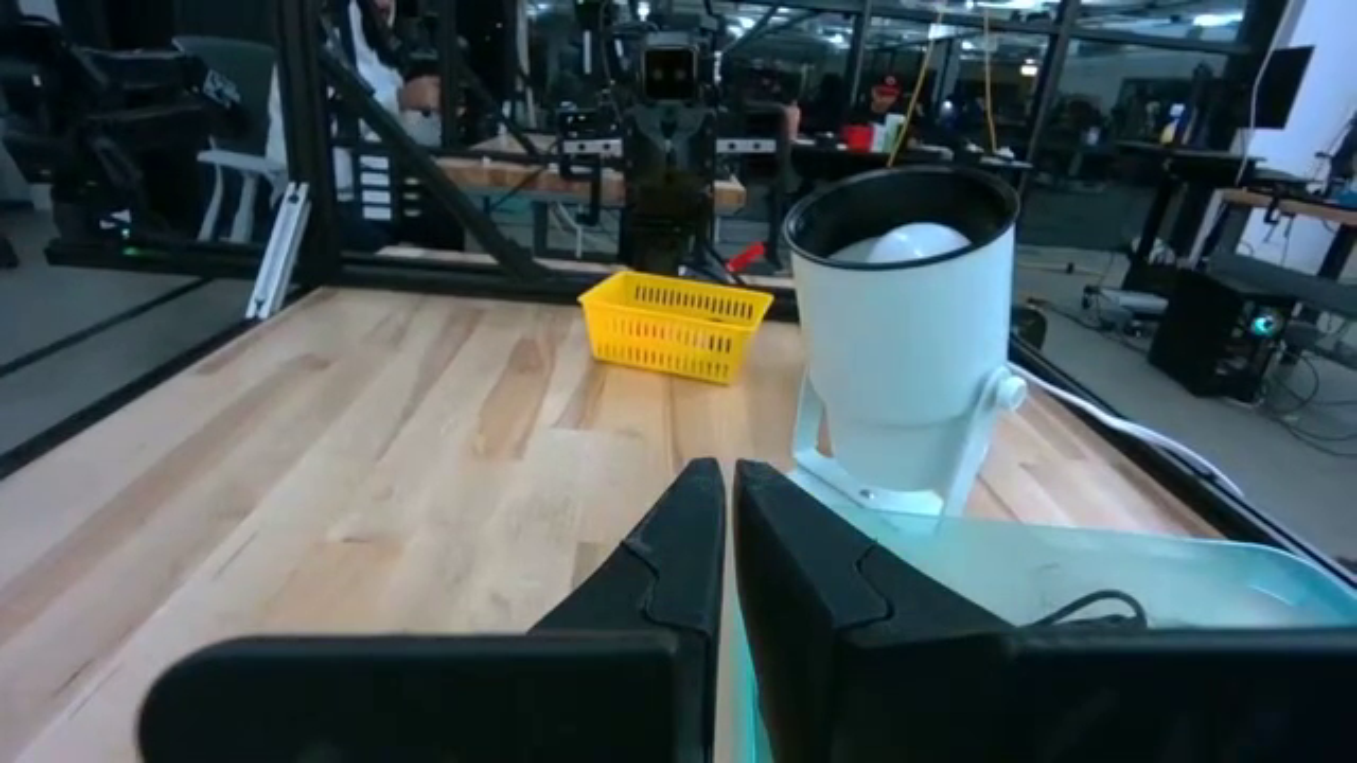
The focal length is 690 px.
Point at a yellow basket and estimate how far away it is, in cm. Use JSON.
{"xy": [671, 325], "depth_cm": 56.5}
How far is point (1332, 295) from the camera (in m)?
2.757
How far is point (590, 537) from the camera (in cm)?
37.4
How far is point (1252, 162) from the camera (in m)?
3.330
